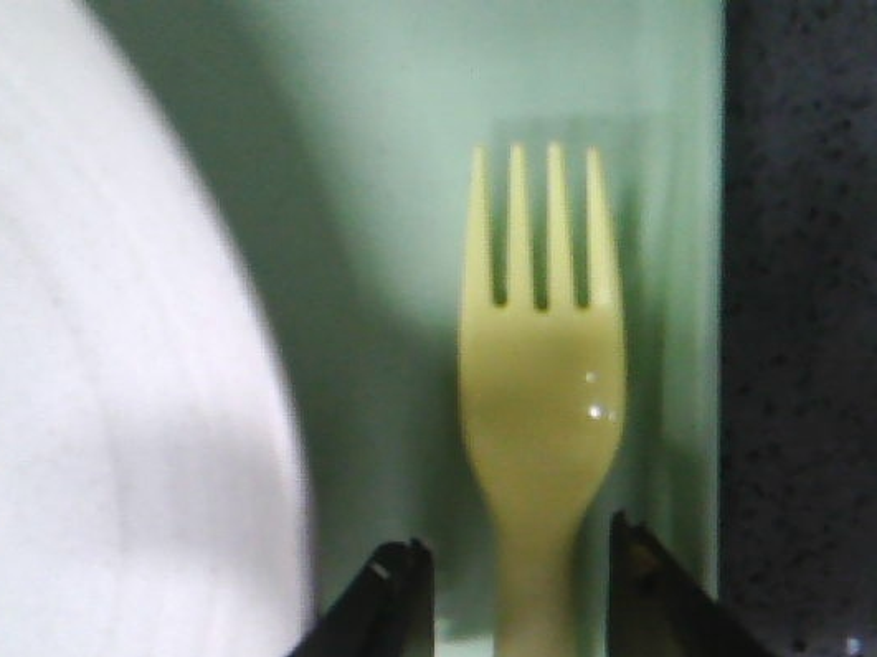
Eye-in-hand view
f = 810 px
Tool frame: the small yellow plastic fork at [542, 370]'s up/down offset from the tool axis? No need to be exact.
3 cm up
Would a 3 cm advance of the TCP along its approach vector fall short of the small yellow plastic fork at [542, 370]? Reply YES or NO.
NO
